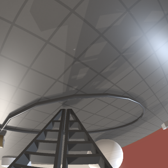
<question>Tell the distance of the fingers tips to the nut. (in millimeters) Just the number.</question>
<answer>272</answer>
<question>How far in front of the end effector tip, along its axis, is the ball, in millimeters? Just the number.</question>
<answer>10</answer>
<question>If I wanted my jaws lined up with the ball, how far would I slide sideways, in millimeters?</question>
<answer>61 right</answer>
